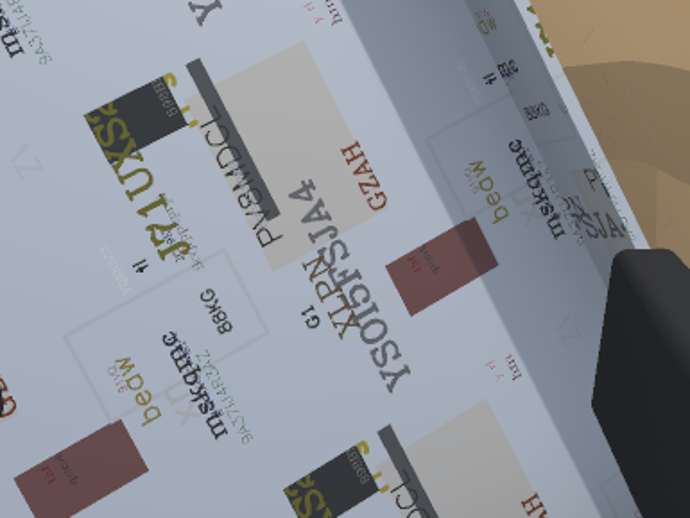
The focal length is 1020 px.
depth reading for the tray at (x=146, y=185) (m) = 0.244
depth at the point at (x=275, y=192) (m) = 0.254
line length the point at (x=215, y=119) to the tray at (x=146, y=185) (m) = 0.024
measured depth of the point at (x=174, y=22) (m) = 0.246
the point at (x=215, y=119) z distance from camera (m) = 0.249
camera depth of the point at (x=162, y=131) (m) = 0.245
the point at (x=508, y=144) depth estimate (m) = 0.272
